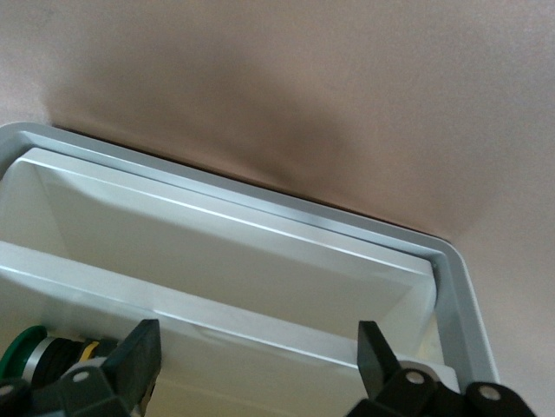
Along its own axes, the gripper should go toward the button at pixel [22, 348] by 11.3 cm left and 0.2 cm down.
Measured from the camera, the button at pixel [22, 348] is 15.9 cm away.
